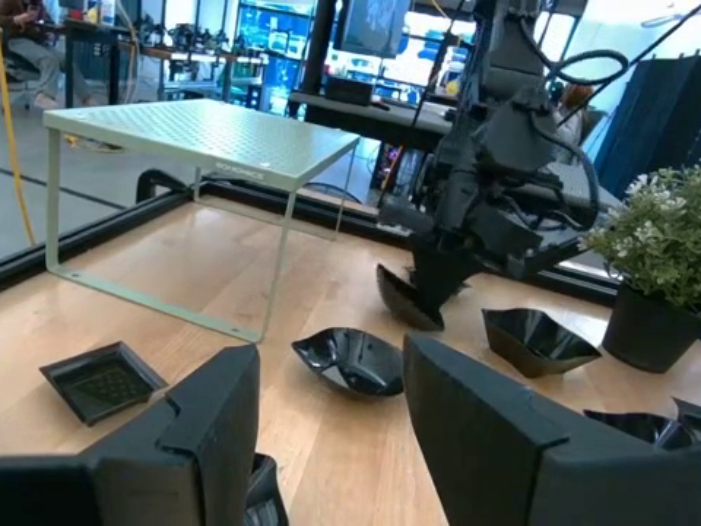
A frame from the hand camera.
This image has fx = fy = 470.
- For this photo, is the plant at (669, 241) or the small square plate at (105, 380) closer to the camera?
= small square plate
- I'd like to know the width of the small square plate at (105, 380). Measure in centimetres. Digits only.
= 5.8
